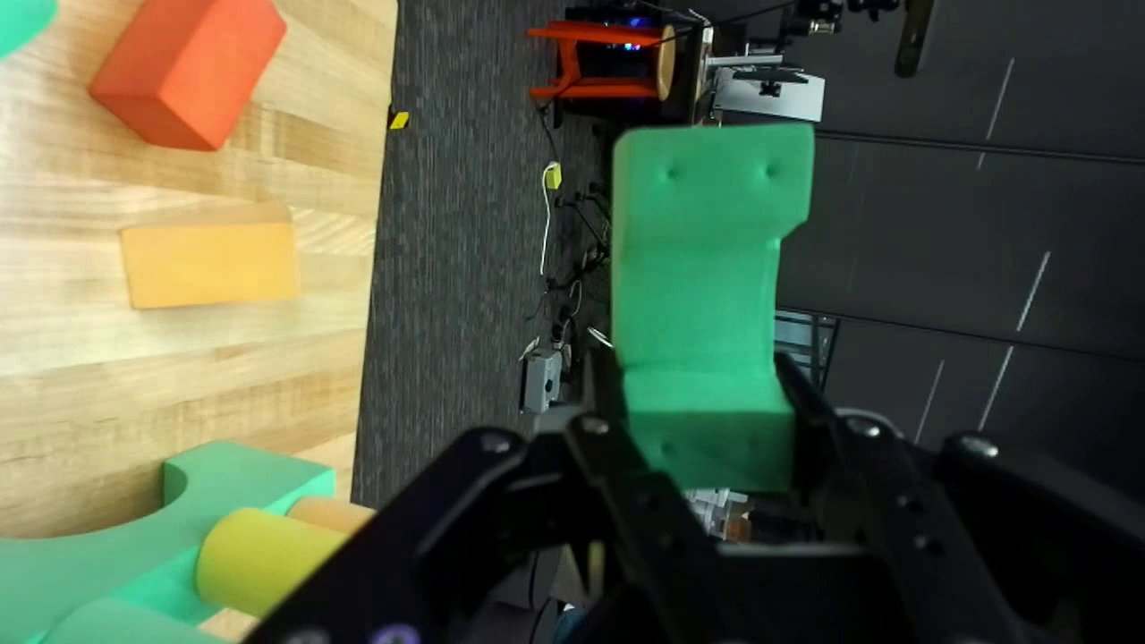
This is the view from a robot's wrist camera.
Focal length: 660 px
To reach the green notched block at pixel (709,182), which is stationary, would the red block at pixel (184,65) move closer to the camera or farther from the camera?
Closer.
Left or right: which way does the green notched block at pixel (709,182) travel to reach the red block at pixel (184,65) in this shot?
Left.
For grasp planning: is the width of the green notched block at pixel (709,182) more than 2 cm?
Yes.
